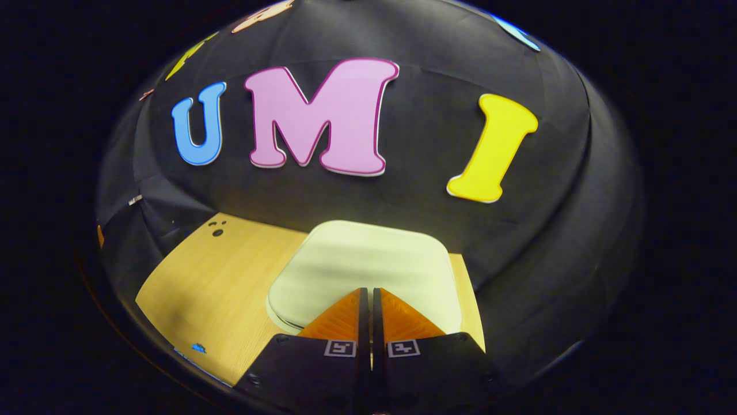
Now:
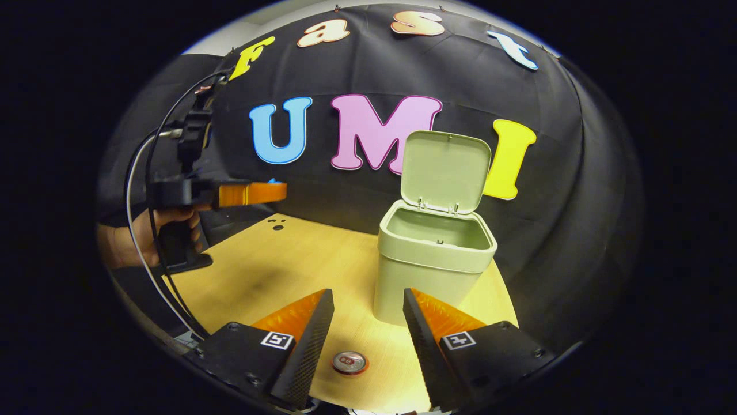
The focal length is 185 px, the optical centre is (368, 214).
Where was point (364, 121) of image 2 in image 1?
[283, 102]
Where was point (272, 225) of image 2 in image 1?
[212, 230]
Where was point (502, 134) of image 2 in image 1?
[492, 115]
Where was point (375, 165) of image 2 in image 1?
[302, 159]
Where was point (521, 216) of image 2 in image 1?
[502, 218]
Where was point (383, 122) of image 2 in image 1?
[308, 99]
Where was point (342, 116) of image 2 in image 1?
[256, 98]
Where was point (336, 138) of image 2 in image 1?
[252, 128]
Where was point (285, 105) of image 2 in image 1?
[201, 95]
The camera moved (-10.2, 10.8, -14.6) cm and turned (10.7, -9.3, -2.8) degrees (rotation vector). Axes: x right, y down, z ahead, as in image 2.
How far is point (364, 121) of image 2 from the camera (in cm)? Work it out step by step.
Match in image 1: (283, 102)
Lens distortion: too large to triangulate
Estimated depth: about 51.3 cm
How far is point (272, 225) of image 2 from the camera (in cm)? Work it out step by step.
Match in image 1: (212, 230)
Lens distortion: too large to triangulate
Estimated depth: about 78.8 cm
